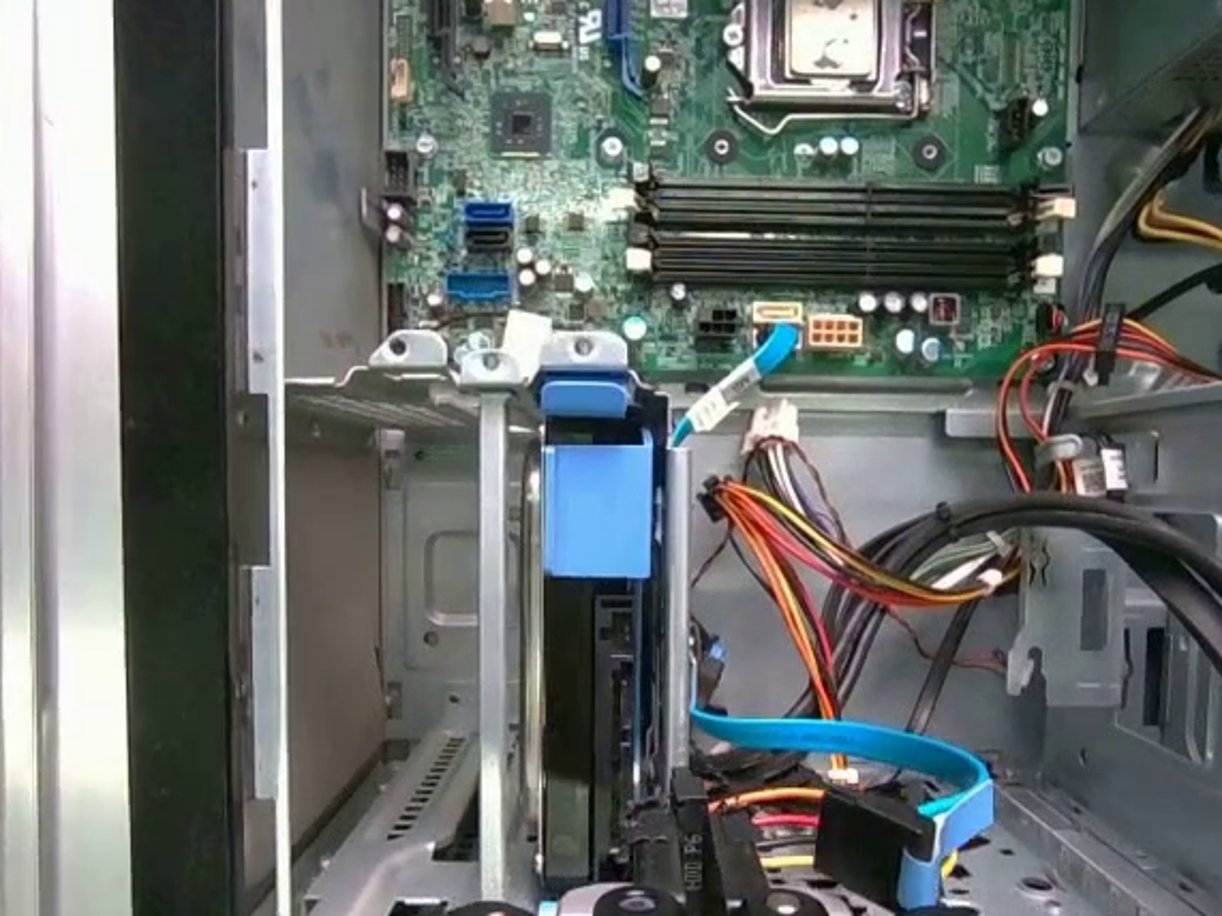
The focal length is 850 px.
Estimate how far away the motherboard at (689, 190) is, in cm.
30.5
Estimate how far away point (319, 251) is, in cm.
25.6
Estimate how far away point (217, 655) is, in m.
0.157
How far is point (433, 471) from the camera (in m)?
0.331
